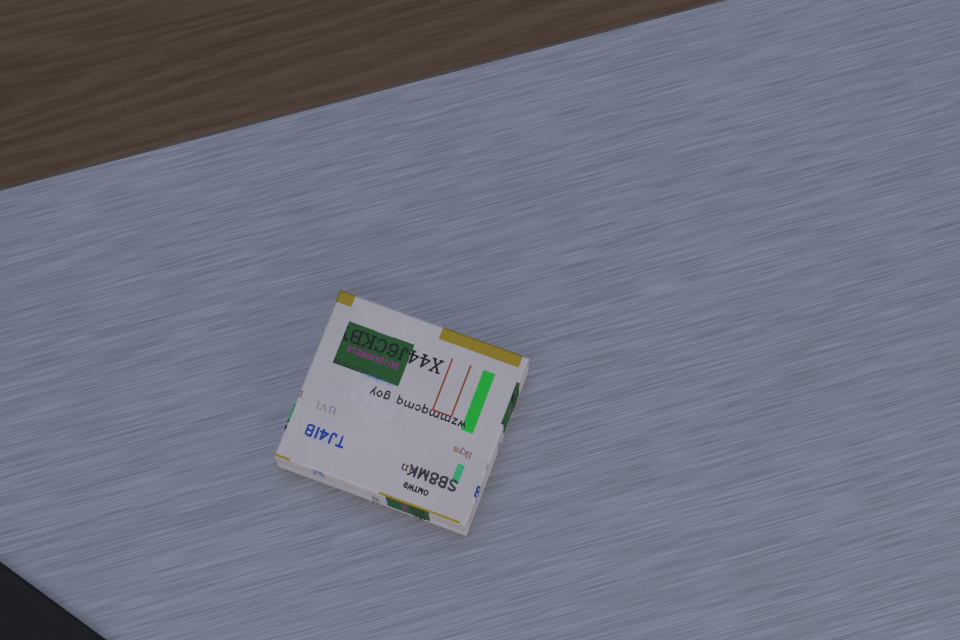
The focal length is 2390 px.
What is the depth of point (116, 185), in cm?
104.7
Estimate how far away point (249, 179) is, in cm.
104.8
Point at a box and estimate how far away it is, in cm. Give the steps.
Location: (402, 412)
Edge pixels: (305, 376), (499, 447)
Apparent span = √((499 − 305)² + (447 − 376)²) = 207 px
Actual span ≈ 8.6 cm
Depth = focal length × actual span ÷ apparent span = 2390 × 8.6 ÷ 207 = 99.3 cm
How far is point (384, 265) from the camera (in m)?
1.038
